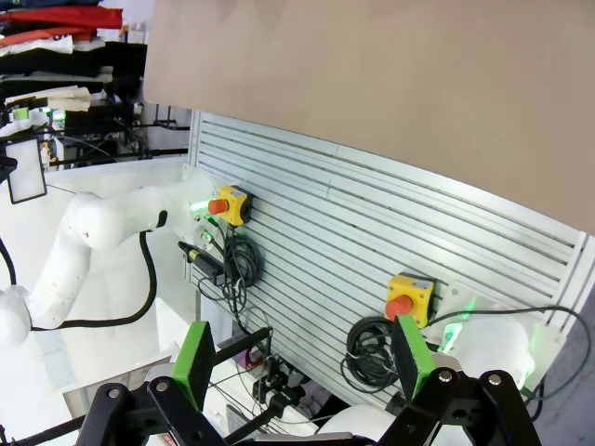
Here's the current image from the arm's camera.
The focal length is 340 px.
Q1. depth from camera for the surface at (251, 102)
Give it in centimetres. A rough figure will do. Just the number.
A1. 59

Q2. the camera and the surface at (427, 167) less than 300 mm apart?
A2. No

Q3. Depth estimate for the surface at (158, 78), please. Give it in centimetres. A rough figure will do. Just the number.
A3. 79

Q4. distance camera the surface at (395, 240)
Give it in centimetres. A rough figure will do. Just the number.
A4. 61

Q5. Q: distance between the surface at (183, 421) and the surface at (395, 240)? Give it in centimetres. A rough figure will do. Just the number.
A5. 57

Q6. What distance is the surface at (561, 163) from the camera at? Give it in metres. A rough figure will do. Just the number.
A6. 0.29

